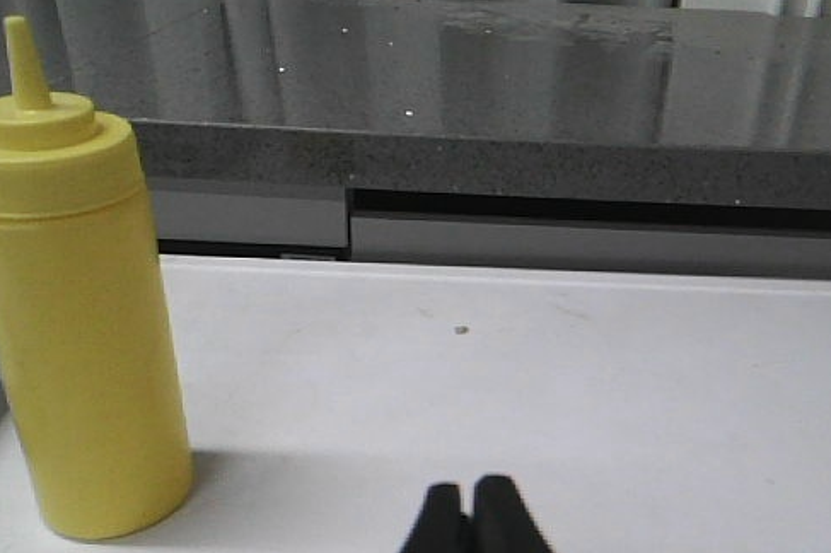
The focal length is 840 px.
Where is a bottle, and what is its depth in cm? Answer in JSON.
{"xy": [52, 202], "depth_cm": 28.0}
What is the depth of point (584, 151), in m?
0.543
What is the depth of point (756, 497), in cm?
38.5
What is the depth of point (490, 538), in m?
0.094
